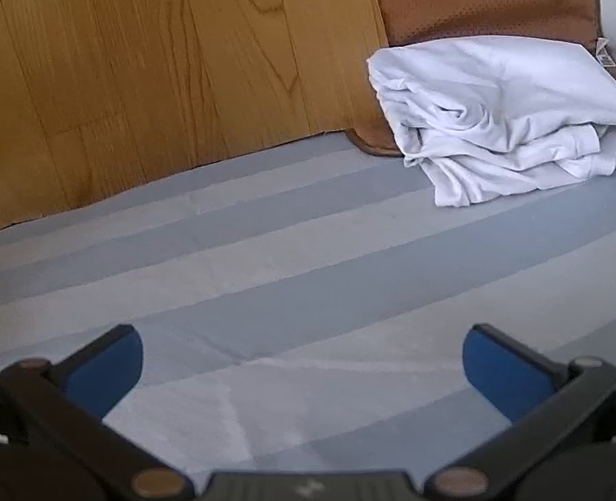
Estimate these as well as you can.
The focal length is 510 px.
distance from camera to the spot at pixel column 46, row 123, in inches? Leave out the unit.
18.1
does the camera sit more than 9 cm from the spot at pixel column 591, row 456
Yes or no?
No
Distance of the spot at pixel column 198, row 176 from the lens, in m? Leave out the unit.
0.493
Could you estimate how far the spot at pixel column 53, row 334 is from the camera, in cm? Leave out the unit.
30.4
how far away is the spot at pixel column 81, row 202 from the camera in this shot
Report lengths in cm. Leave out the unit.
51.0
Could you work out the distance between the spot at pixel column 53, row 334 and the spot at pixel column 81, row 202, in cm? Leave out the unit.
24.2
